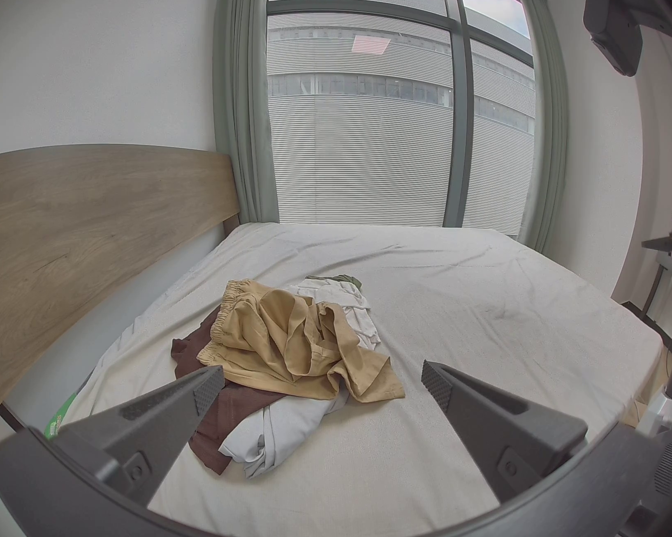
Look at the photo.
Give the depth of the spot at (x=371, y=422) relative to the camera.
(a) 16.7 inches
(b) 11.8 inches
(b) 11.8 inches
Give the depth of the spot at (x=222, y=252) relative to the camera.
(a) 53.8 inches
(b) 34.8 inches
(b) 34.8 inches
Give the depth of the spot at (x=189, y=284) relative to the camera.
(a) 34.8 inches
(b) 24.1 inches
(b) 24.1 inches
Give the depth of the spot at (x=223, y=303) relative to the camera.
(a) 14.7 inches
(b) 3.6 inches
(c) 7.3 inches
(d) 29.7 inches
(a) 14.7 inches
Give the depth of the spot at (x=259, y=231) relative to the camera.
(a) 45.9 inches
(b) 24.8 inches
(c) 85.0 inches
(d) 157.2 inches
(a) 45.9 inches
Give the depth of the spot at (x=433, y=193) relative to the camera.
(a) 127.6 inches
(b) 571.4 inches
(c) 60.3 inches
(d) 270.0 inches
(c) 60.3 inches
